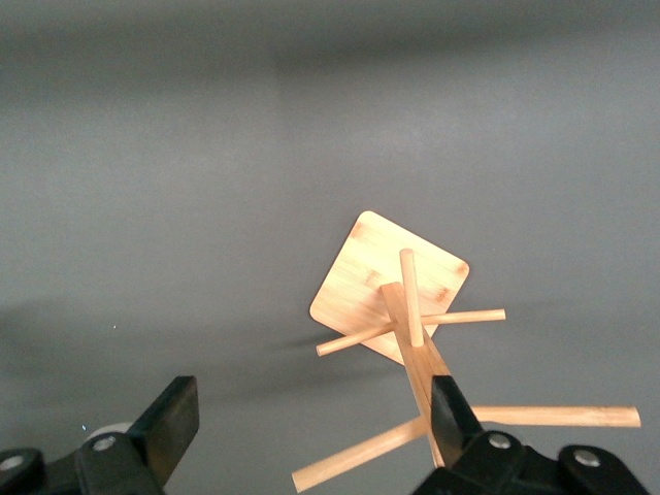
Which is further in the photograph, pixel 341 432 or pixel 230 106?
pixel 341 432

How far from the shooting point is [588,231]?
1.690 feet

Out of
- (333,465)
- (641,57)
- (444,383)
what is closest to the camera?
(444,383)

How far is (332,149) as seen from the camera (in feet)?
1.681

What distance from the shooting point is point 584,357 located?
1.760 ft

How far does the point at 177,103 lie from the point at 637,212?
0.610 m

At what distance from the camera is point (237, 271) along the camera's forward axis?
53.6cm

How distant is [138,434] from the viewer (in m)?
0.115

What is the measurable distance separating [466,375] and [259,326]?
0.292m

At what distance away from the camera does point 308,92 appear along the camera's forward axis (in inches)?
19.87

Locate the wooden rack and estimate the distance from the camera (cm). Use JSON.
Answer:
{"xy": [397, 299], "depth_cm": 43.9}

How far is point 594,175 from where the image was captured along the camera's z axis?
1.661 feet

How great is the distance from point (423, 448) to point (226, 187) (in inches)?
17.79

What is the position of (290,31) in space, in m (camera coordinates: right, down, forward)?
(-0.053, -0.273, 0.497)

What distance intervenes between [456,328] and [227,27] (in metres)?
0.490

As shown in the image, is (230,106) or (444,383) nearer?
(444,383)

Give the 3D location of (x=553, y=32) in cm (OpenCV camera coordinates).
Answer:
(27.2, -26.7, 48.7)

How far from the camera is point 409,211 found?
51.9 cm
